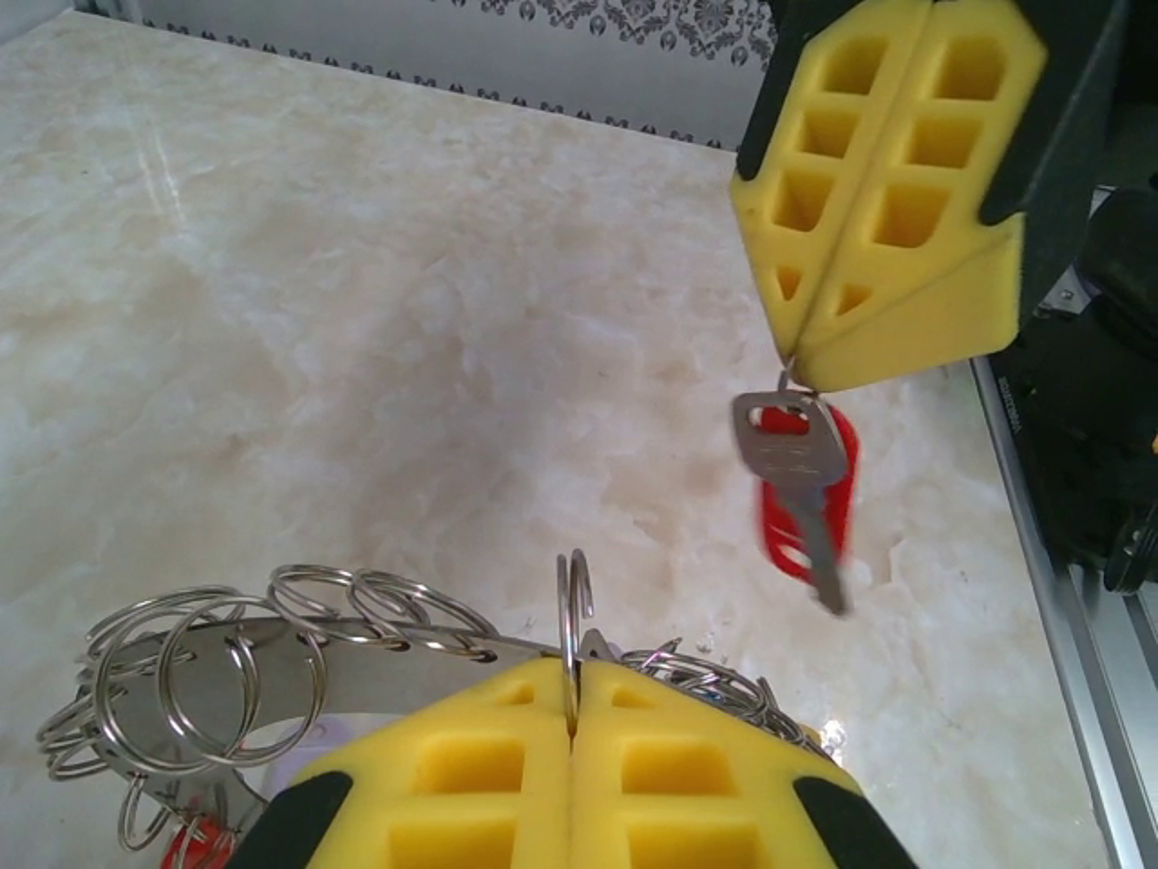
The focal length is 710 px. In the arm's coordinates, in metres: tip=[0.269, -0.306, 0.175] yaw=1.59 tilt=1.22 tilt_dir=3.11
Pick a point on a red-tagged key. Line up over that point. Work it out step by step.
Red-tagged key: pixel (798, 464)
Spot straight below the gripper: below the image
Gap right in the image ≈ 0.044 m
Gap up in the image ≈ 0.051 m
Image right, in the arm's axes = (cos(yaw), sin(yaw)) = (cos(1.59), sin(1.59)) = (-0.019, 1.000)
Image up, in the arm's axes = (-sin(yaw), cos(yaw)) = (-1.000, -0.019)
Move = gap right · image right + gap up · image up = 0.044 · (-0.019, 1.000) + 0.051 · (-1.000, -0.019) = (-0.052, 0.043) m
Goal = tip + move = (0.269, -0.306) + (-0.052, 0.043) = (0.217, -0.263) m
Distance to move = √((-0.052)² + 0.043²) = 0.067 m
Lined up already (within 0.02 m)? 0.067 ≥ 0.02, so no
